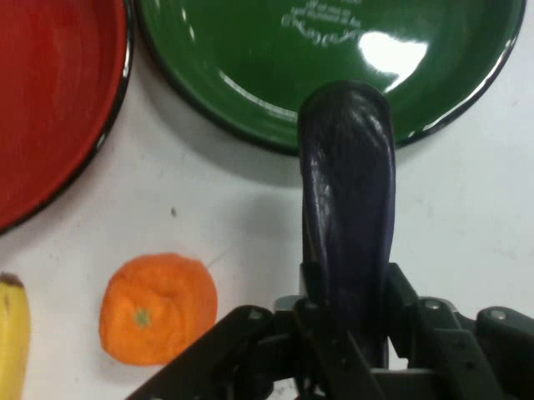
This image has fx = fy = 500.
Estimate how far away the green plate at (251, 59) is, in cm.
27.4
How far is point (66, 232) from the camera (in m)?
0.297
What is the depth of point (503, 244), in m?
0.297
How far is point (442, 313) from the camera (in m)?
0.134
